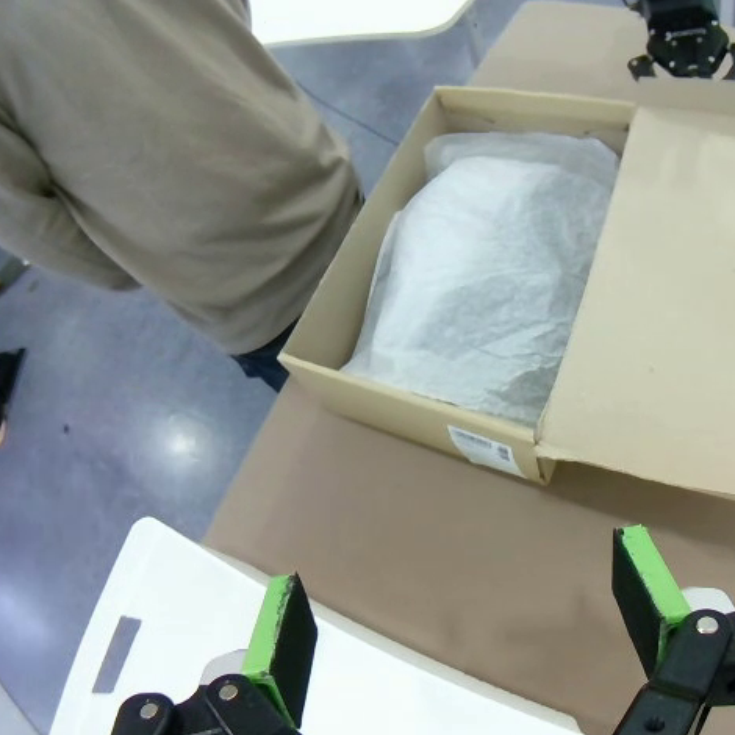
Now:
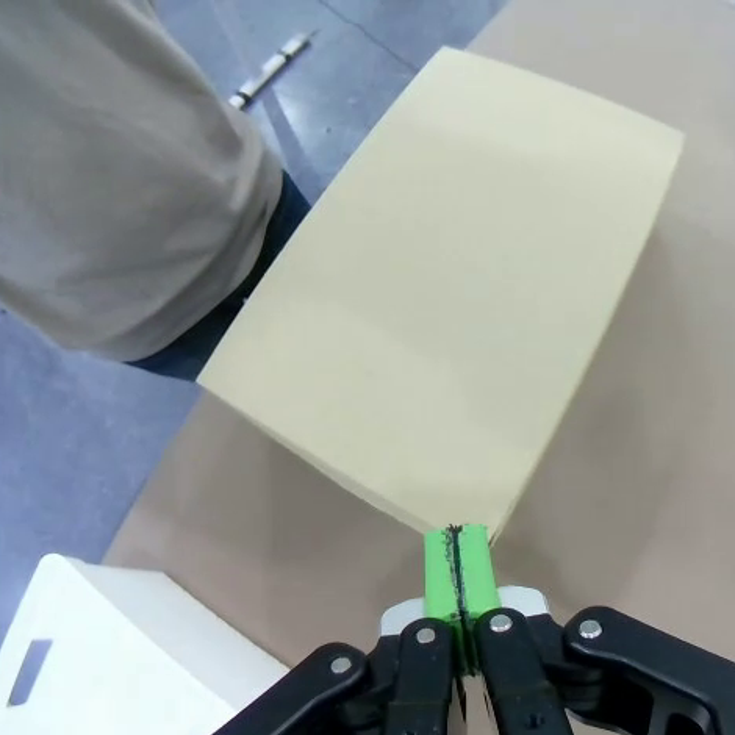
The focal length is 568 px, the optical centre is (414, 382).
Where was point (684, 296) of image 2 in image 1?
hidden
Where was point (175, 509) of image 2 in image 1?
[257, 505]
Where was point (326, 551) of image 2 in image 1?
[400, 515]
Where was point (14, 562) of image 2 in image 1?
hidden
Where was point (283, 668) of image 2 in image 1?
[371, 633]
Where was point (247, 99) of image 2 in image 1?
hidden
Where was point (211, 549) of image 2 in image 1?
[294, 535]
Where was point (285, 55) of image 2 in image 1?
hidden
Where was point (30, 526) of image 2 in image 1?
hidden
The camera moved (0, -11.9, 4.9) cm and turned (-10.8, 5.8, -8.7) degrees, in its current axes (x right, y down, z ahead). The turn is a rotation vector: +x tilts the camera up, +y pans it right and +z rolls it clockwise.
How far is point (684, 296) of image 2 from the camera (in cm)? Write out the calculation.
Same point in image 1: hidden, so can't triangulate
Depth ≈ 46.0 cm
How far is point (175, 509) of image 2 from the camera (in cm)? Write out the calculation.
Same point in image 1: (257, 505)
Lens distortion: too large to triangulate
Depth ≈ 46.4 cm
